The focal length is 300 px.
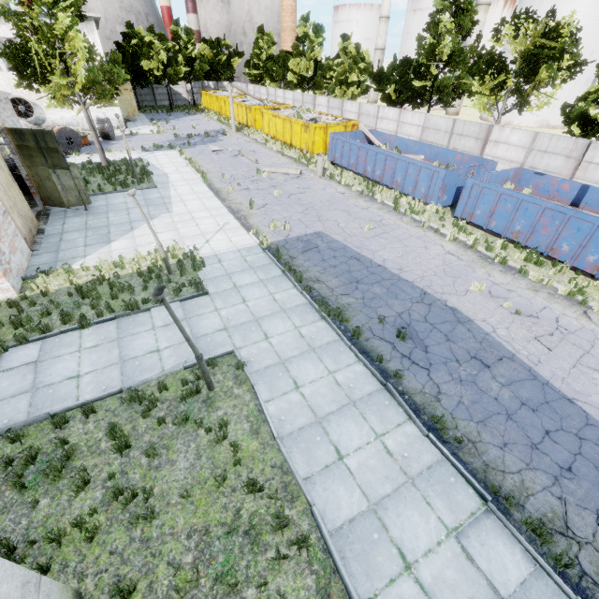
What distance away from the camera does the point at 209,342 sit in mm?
9000

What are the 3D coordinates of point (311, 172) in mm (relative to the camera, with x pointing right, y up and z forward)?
(909, 9858, 23281)

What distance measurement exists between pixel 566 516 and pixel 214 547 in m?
6.50

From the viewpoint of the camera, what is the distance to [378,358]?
333 inches

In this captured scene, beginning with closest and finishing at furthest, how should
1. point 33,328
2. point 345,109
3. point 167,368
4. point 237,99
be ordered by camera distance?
point 167,368 < point 33,328 < point 345,109 < point 237,99

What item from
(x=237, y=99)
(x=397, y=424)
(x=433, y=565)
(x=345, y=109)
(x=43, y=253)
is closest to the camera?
(x=433, y=565)

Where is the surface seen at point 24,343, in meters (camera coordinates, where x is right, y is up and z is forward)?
(-8.01, -1.27, 8.73)

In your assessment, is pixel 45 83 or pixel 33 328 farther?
pixel 45 83

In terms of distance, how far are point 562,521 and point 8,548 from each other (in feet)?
32.1

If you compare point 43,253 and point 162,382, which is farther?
point 43,253

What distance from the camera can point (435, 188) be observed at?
17.1m

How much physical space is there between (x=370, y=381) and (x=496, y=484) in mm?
3258

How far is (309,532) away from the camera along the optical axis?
5398 millimetres

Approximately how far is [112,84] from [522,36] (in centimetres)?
2763

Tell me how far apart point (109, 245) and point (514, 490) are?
1616cm

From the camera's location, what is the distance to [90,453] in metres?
6.39

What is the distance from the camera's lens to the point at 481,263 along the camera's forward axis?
1297 cm

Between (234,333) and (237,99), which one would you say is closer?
(234,333)

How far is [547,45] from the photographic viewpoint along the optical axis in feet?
64.8

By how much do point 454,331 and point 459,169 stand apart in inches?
452

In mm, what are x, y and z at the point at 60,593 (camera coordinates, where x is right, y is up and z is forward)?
(-3350, -4123, 4195)

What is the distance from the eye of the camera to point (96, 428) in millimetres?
6836

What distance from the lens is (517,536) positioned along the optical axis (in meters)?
5.30
